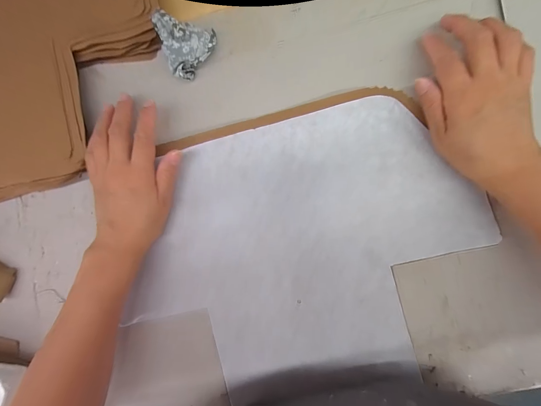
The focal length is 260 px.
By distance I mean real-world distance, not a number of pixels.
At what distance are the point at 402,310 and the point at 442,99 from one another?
21.2cm

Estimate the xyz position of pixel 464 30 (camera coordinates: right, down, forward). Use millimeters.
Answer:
(173, -153, 229)

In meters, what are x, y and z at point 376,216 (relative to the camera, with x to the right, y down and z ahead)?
(0.112, 0.014, 0.274)

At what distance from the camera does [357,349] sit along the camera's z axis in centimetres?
27.3

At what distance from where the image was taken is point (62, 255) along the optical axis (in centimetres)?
31.1

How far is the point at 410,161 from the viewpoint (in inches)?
10.56

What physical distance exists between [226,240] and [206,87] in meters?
0.173

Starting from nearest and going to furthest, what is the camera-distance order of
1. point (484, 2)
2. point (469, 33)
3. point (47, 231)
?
point (469, 33) < point (484, 2) < point (47, 231)

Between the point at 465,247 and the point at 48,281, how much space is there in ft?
1.519

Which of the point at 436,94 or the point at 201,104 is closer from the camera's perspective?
the point at 436,94

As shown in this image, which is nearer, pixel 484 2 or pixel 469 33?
pixel 469 33

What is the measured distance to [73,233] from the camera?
30.7 cm

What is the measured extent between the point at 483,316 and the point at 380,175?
6.95 inches

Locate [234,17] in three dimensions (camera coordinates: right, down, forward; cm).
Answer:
(-4.0, -20.3, 27.9)

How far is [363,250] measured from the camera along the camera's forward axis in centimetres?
27.6

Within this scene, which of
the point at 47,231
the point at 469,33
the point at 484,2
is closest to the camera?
the point at 469,33

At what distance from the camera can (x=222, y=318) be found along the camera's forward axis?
0.958 feet

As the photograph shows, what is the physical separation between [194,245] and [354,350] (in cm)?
20.5

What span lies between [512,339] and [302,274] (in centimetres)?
21.7

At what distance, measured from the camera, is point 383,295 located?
0.902 ft

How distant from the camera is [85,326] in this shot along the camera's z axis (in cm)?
23.6

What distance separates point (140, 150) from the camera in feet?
0.844
